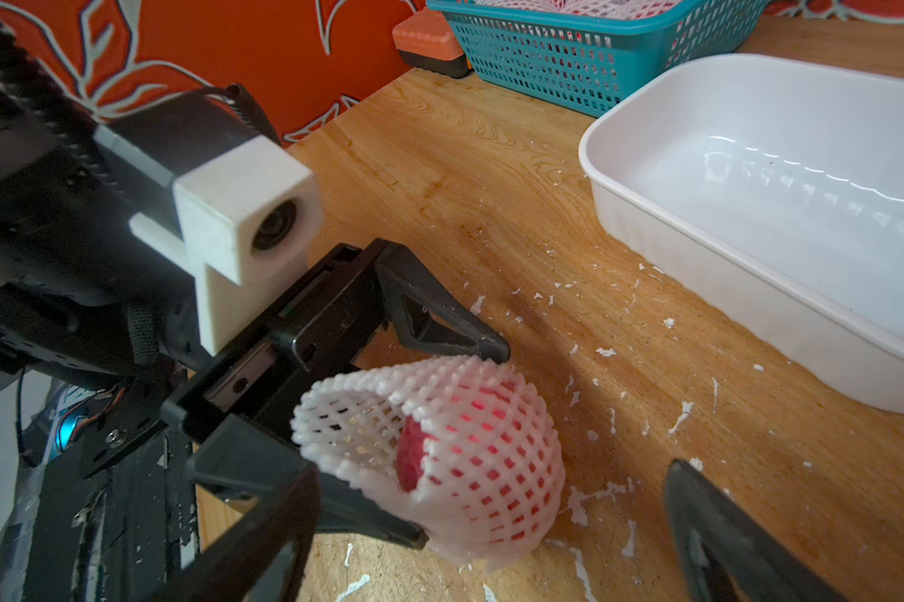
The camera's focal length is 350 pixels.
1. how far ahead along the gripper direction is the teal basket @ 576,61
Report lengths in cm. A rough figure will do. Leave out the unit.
33
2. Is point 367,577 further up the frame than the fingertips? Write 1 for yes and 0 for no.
0
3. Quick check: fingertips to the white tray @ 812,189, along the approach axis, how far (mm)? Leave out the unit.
200
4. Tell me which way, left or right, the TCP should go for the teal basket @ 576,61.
right
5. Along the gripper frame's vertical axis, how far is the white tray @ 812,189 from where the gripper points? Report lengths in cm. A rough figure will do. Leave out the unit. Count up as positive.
3
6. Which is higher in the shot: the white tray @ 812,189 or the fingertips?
the white tray @ 812,189
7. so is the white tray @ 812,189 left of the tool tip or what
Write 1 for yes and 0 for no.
0
